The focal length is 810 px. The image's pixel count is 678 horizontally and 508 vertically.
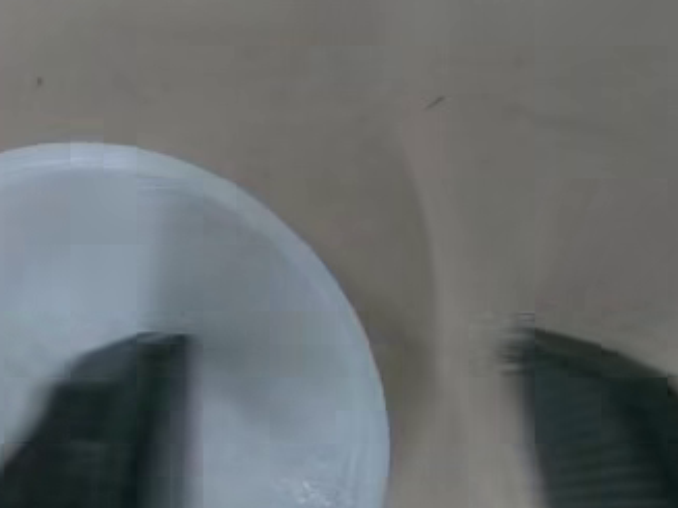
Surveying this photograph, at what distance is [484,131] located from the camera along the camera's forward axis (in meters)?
0.099

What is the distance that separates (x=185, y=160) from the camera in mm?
98

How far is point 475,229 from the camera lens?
0.100m

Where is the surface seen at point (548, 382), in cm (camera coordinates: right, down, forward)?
(2.3, 1.4, 9.1)

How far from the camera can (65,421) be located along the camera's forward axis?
0.070 m

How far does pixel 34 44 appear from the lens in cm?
9.7

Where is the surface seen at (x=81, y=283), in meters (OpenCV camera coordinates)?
(-0.031, 0.004, 0.097)

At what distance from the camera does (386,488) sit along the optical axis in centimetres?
10.1

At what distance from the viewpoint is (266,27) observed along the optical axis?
0.321 ft

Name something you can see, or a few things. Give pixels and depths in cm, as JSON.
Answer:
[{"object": "lid", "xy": [21, 297], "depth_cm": 9.7}]

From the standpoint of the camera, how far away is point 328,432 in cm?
9.9

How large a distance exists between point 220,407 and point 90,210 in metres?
0.029

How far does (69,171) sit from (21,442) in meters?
0.038

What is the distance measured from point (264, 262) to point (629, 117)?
0.152 ft
